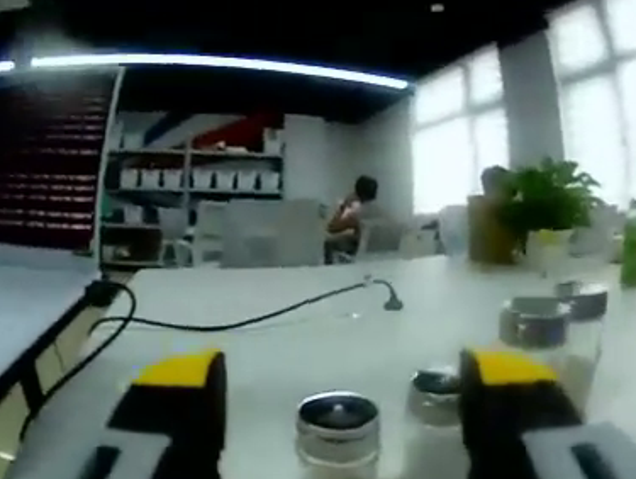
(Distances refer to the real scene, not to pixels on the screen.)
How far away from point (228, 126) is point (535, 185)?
4.96 meters

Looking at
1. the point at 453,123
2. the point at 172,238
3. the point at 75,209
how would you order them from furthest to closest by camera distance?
the point at 453,123 → the point at 172,238 → the point at 75,209

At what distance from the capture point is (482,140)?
10.897 feet

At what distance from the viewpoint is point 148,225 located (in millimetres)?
4689

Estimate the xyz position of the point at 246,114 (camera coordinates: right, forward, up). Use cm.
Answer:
(-115.0, 526.6, 193.7)

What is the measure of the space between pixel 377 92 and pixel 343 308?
508.5cm

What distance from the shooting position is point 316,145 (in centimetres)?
548.8

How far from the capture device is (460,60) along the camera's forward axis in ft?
11.41

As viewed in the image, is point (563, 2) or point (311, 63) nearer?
point (563, 2)

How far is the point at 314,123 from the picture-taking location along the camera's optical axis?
548.7 cm

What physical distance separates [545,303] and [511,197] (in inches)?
37.49

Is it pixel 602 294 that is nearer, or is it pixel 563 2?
pixel 602 294

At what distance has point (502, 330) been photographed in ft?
0.73

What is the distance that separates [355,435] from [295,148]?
17.910ft

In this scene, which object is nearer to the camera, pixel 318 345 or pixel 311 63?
pixel 318 345

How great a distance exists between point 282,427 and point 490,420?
253 millimetres

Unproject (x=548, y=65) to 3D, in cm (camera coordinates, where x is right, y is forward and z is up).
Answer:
(198.6, 230.2, 145.7)

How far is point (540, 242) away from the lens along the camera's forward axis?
2.932 feet

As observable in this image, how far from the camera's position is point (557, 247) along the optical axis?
0.86 meters

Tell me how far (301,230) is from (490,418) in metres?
1.60

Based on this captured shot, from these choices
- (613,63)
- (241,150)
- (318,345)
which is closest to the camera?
(318,345)

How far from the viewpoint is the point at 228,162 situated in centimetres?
511.1

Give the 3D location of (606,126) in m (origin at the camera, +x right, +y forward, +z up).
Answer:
(2.159, 1.899, 0.783)
